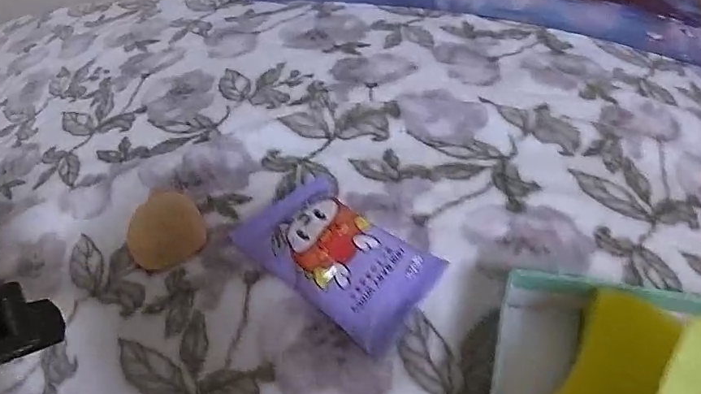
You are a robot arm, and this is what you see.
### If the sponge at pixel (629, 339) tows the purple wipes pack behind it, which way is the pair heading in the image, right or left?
right

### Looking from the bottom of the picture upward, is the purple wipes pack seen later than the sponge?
yes

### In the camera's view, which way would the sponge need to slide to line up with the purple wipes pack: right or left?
left

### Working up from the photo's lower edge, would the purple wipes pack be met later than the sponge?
yes

